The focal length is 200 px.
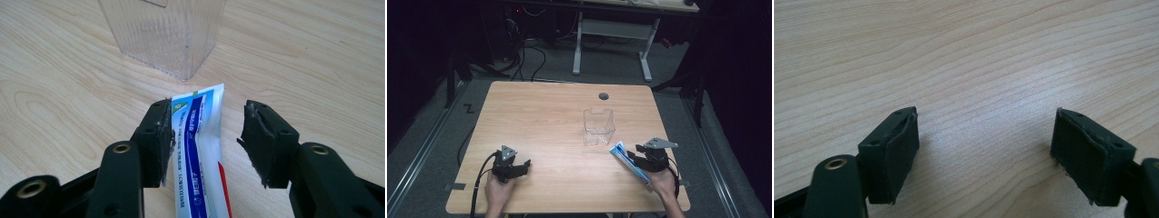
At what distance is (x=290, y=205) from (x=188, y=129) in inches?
4.06

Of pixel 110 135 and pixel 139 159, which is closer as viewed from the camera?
pixel 139 159

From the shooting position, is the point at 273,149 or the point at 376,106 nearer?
the point at 273,149

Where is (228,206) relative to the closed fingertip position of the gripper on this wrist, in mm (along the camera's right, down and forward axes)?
(17, 60, 26)

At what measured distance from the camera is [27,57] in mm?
238

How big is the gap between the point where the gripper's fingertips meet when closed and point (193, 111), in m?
0.057

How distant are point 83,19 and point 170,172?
252 millimetres

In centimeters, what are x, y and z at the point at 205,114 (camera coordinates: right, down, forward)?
(1.2, 0.4, 16.6)

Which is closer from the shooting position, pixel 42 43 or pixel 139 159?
pixel 139 159

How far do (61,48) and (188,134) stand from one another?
0.689 ft

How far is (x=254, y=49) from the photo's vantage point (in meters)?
0.251

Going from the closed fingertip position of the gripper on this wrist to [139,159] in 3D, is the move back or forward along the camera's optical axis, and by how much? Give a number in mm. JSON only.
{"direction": "back", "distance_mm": 46}

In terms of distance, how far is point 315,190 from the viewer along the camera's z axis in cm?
5.7

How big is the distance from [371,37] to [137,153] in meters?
0.352

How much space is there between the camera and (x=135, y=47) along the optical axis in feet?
0.715

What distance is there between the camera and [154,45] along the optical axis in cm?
19.5

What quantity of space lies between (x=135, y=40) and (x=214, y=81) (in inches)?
3.74

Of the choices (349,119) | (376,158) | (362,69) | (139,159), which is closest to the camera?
(139,159)

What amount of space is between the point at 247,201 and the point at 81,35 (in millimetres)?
276

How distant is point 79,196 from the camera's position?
6.5 centimetres

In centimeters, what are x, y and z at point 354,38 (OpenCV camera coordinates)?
(22.3, -9.7, 26.8)

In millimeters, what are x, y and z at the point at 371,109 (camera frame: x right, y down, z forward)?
(192, 0, 208)

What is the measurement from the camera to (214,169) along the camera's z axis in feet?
0.493

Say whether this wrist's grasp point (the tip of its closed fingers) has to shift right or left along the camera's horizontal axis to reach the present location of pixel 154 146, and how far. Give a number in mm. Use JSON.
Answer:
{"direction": "left", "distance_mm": 24}

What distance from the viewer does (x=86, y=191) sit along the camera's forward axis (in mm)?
67

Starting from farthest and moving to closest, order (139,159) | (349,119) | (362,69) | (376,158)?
(362,69), (349,119), (376,158), (139,159)

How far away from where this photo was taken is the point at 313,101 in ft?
0.692
